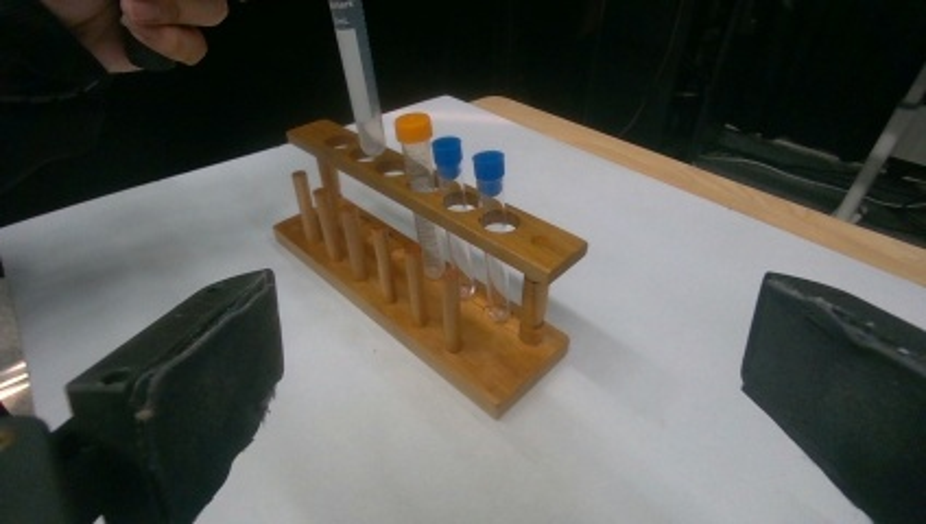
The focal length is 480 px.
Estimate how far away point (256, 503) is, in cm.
22.3
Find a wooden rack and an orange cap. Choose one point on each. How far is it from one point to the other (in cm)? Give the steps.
Wooden rack: pixel (492, 356), depth ≈ 27.5 cm
Orange cap: pixel (413, 125), depth ≈ 26.4 cm
Gap across the image ≈ 13.8 cm
Depth gap = 27.5 − 26.4 = 1.1 cm
Distance = √(gap across the image² + depth gap²) = √(13.8² + 1.1²) = 13.8 cm
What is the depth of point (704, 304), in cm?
33.0
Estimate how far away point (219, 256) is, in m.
0.374
